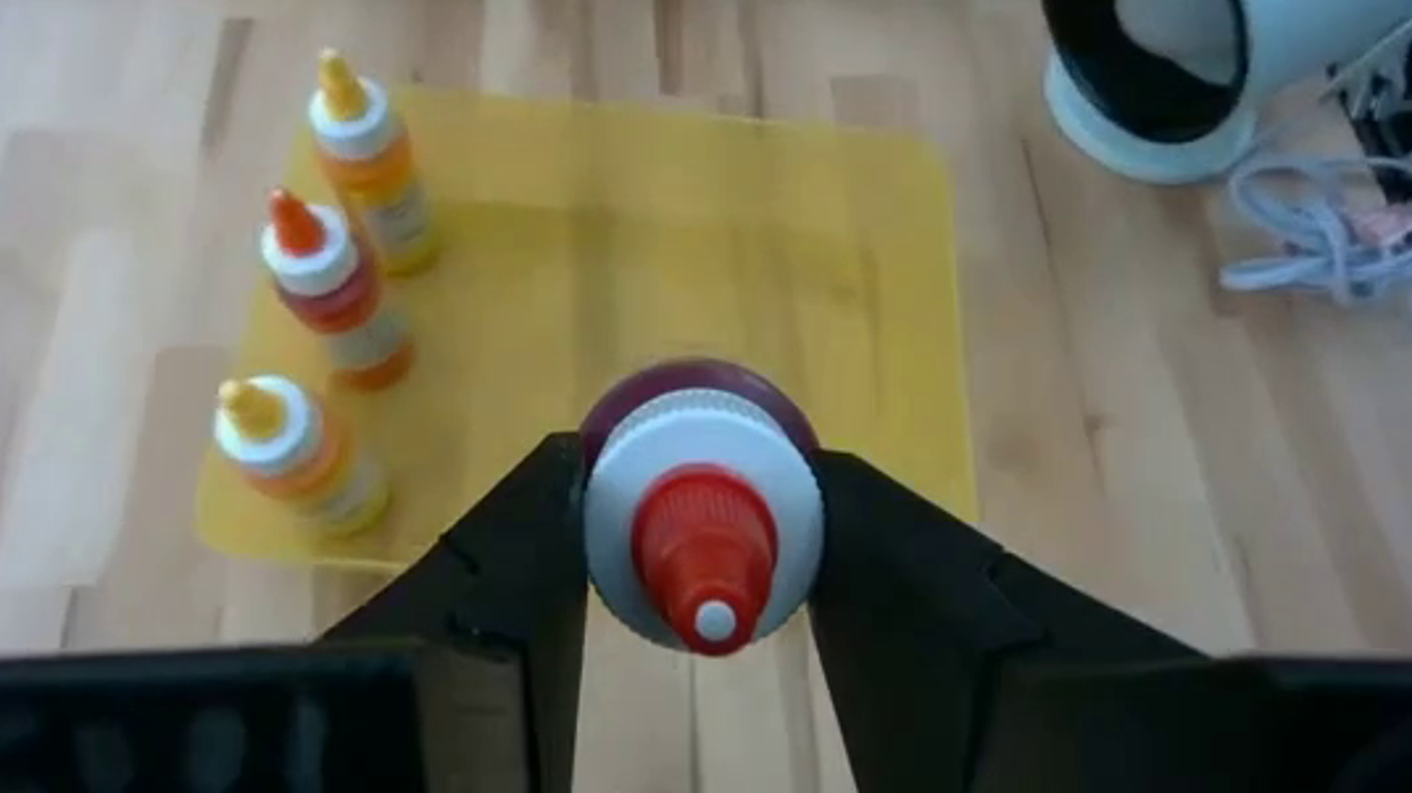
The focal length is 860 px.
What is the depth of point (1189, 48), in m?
0.341
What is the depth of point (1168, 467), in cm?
35.8
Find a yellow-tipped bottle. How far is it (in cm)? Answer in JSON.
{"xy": [370, 172], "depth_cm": 30.6}
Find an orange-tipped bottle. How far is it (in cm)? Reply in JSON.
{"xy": [330, 283], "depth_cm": 27.6}
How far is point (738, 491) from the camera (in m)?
0.088
